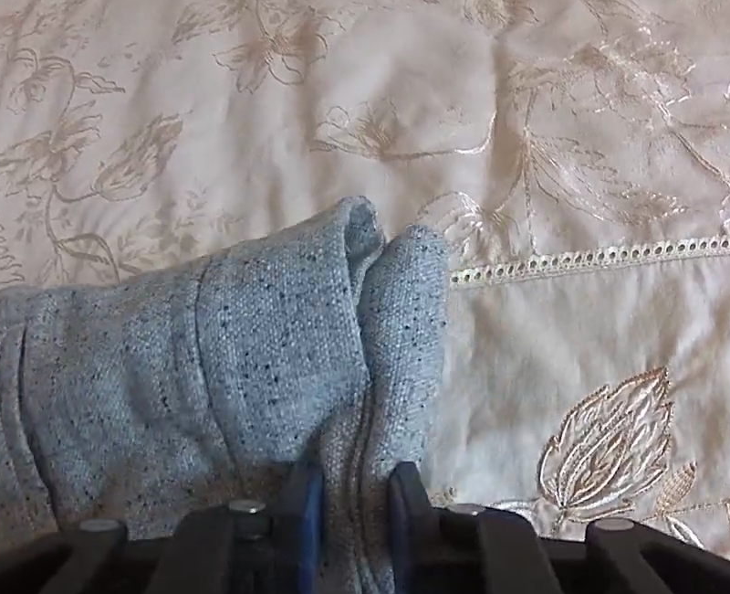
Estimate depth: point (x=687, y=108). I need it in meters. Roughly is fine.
It's roughly 0.29 m from the lens.
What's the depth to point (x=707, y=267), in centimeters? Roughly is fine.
I'd say 24 cm.
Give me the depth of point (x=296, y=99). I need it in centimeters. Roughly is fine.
It's roughly 36 cm from the lens.
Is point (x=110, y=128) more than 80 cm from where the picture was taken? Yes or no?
No
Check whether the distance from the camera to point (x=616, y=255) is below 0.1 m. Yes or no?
No
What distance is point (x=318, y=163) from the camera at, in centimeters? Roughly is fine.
It's 32 cm away.
